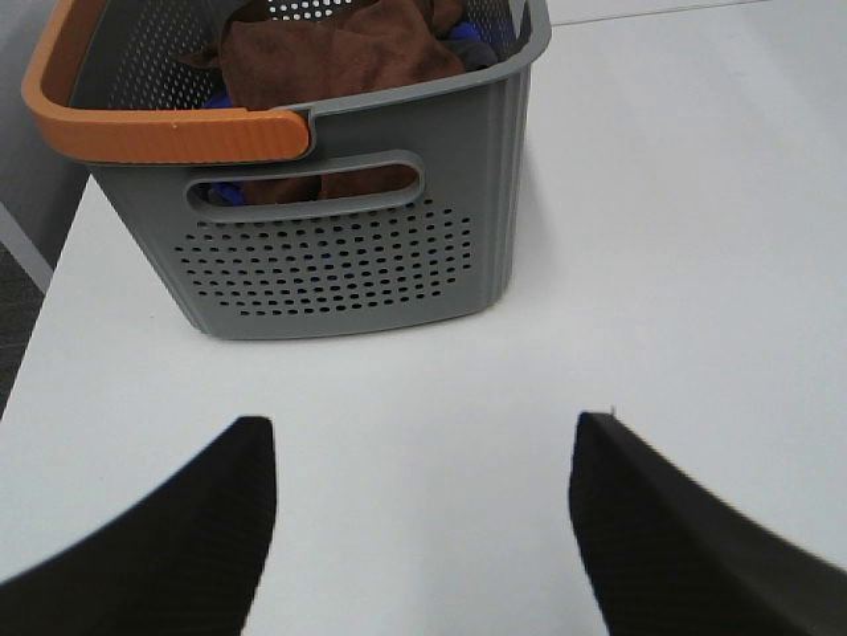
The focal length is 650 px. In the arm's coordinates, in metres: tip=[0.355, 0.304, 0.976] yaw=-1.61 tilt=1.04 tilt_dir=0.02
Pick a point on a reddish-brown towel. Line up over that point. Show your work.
Reddish-brown towel: pixel (338, 54)
Going straight down, the gripper lands: below the image
Gap right in the image ≈ -0.061 m
Gap up in the image ≈ 0.322 m
Image right, in the arm's axes = (cos(yaw), sin(yaw)) = (cos(-1.61), sin(-1.61)) = (-0.039, -0.999)
Image up, in the arm's axes = (-sin(yaw), cos(yaw)) = (0.999, -0.039)
Move = gap right · image right + gap up · image up = -0.061 · (-0.039, -0.999) + 0.322 · (0.999, -0.039) = (0.324, 0.048) m
Target = tip + move = (0.355, 0.304) + (0.324, 0.048) = (0.679, 0.352) m
Length of the move = √(0.324² + 0.048²) = 0.328 m
Lined up before the move (within 0.02 m)? 0.328 ≥ 0.02, so no
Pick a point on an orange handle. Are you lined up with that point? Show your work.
Orange handle: pixel (160, 133)
Going straight down, the gripper lands: below the image
Gap right in the image ≈ -0.121 m
Gap up in the image ≈ 0.188 m
Image right, in the arm's axes = (cos(yaw), sin(yaw)) = (cos(-1.61), sin(-1.61)) = (-0.039, -0.999)
Image up, in the arm's axes = (-sin(yaw), cos(yaw)) = (0.999, -0.039)
Move = gap right · image right + gap up · image up = -0.121 · (-0.039, -0.999) + 0.188 · (0.999, -0.039) = (0.193, 0.114) m
Target = tip + move = (0.355, 0.304) + (0.193, 0.114) = (0.548, 0.418) m
Length of the move = √(0.193² + 0.114²) = 0.224 m
Lined up (within 0.02 m)? 0.224 ≥ 0.02, so no
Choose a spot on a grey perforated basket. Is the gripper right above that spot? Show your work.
Grey perforated basket: pixel (346, 265)
Going straight down, the gripper lands: below the image
Gap right in the image ≈ -0.057 m
Gap up in the image ≈ 0.200 m
Image right, in the arm's axes = (cos(yaw), sin(yaw)) = (cos(-1.61), sin(-1.61)) = (-0.039, -0.999)
Image up, in the arm's axes = (-sin(yaw), cos(yaw)) = (0.999, -0.039)
Move = gap right · image right + gap up · image up = -0.057 · (-0.039, -0.999) + 0.200 · (0.999, -0.039) = (0.202, 0.049) m
Target = tip + move = (0.355, 0.304) + (0.202, 0.049) = (0.557, 0.353) m
Length of the move = √(0.202² + 0.049²) = 0.208 m
Lined up (within 0.02 m)? 0.208 ≥ 0.02, so no
